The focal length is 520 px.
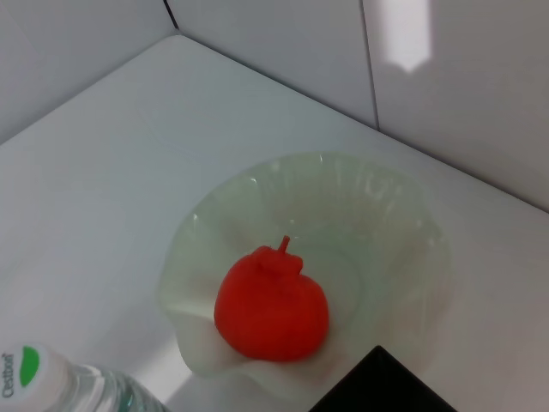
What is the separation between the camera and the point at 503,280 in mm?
396

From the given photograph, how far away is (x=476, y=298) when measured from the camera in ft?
1.286

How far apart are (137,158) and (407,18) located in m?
0.346

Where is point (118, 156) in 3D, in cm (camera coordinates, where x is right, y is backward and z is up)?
(-19.3, -62.4, 6.1)

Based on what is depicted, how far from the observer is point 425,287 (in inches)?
15.41

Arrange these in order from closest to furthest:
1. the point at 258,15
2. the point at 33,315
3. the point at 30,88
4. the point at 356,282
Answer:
1. the point at 356,282
2. the point at 33,315
3. the point at 258,15
4. the point at 30,88

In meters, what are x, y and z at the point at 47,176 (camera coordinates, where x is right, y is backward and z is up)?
(-0.280, -0.632, 0.037)

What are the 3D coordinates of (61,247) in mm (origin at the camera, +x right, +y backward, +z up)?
(-227, -543, -42)

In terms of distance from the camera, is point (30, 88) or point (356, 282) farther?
point (30, 88)

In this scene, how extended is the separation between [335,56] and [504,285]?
10.55 inches

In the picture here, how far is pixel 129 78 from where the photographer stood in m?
0.738

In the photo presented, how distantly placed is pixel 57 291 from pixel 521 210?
42.6 cm

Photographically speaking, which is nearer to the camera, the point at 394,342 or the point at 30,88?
the point at 394,342

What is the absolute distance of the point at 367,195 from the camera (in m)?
0.438

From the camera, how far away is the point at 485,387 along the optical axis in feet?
1.147

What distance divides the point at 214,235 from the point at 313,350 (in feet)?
0.437

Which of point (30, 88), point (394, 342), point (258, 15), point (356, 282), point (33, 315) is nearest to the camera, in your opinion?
point (394, 342)

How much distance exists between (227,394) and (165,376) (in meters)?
0.056

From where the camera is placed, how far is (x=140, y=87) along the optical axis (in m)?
0.713

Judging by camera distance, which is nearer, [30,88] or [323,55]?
[323,55]

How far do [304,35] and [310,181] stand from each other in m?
0.172

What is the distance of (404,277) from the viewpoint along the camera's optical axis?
0.398 meters

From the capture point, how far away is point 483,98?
403 mm
